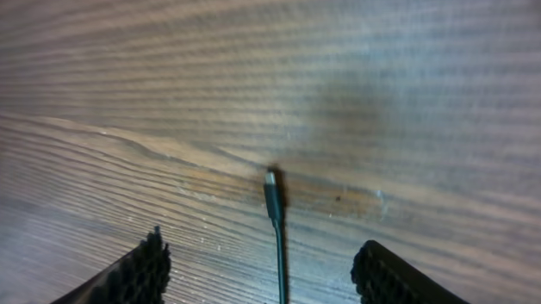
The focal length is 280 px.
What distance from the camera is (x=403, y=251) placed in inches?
6.05

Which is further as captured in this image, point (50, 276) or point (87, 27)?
point (50, 276)

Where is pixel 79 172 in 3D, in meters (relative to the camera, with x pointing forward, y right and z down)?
(0.210, -0.145, 0.016)

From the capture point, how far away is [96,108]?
0.20 m

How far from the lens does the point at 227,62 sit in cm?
16.8

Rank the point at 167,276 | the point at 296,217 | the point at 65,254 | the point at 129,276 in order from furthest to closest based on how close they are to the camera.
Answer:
the point at 65,254 → the point at 296,217 → the point at 167,276 → the point at 129,276

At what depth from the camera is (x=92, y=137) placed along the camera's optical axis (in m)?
0.20

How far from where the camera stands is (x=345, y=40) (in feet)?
0.49

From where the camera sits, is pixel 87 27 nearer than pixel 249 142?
No

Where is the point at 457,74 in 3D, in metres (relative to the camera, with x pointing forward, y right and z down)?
(0.137, 0.093, -0.038)

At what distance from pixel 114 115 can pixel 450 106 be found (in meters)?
0.21

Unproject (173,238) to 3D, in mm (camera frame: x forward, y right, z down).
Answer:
(194, -68, 60)

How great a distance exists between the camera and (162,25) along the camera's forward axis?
0.18 m

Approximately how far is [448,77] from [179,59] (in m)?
0.15

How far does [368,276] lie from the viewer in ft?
0.29

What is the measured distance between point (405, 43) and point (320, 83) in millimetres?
47

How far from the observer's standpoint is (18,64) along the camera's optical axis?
21.4 centimetres

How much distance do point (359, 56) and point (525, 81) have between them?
0.08 meters

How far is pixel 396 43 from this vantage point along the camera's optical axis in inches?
5.62

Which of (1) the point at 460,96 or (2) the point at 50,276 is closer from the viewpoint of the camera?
(1) the point at 460,96

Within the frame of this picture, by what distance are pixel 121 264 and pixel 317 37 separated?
13.9cm

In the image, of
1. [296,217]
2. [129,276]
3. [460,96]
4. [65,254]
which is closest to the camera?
[129,276]

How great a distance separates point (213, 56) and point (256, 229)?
111mm
